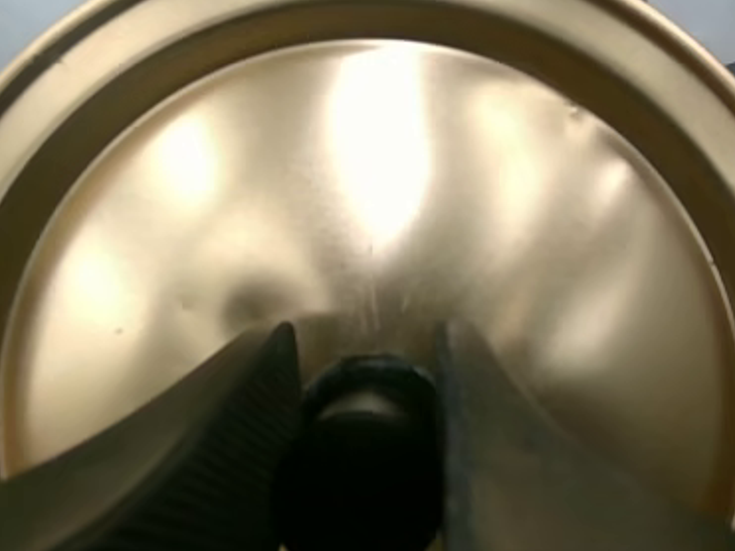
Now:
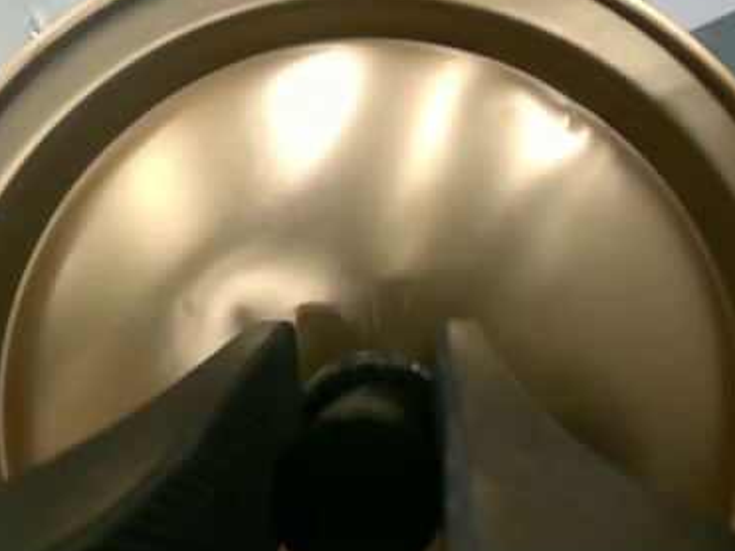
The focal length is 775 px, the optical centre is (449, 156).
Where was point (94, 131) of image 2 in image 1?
moved
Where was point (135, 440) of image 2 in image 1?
on the gripper
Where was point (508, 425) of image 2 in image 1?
on the gripper
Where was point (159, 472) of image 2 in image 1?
on the gripper
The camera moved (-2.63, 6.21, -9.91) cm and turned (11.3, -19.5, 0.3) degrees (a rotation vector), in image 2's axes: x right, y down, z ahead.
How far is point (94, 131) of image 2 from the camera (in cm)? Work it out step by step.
In image 1: it moved, so can't triangulate
Depth by eye ≈ 14.5 cm
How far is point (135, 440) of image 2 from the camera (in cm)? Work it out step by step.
In image 1: it moves with the camera, so can't triangulate
Depth by eye ≈ 8.1 cm
